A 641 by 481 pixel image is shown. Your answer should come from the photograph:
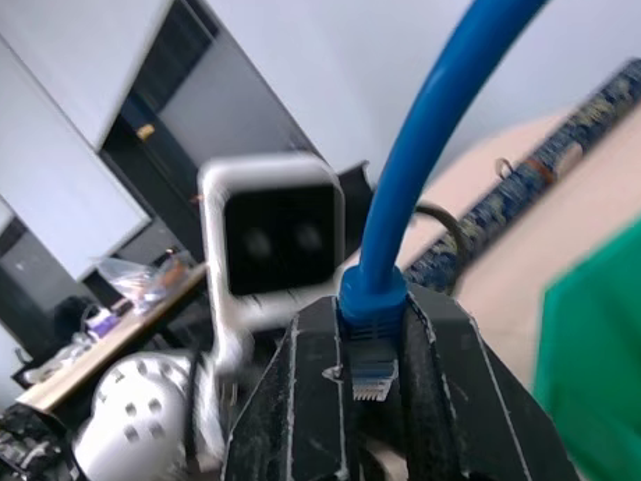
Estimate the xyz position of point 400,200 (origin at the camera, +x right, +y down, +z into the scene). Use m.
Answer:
(0.010, -0.005, 0.071)

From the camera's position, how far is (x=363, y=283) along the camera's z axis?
0.09 meters

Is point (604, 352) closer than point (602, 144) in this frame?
Yes

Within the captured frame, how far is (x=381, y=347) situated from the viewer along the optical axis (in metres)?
0.09

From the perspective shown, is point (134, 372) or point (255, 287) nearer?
point (255, 287)

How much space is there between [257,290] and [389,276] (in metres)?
0.12

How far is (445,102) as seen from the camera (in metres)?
0.06

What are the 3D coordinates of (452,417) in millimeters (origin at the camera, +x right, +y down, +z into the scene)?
(15, 20, 62)

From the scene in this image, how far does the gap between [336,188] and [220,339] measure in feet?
0.22

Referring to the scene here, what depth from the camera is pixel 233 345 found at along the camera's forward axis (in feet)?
0.64

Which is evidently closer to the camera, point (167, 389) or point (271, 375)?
point (271, 375)

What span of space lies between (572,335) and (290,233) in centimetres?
12.3

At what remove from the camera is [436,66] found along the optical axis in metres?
0.06

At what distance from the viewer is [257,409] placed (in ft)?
0.23

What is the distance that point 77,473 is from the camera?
0.842ft

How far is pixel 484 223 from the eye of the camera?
1.659 ft

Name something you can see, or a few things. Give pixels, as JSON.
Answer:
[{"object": "blue cable", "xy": [460, 98]}]
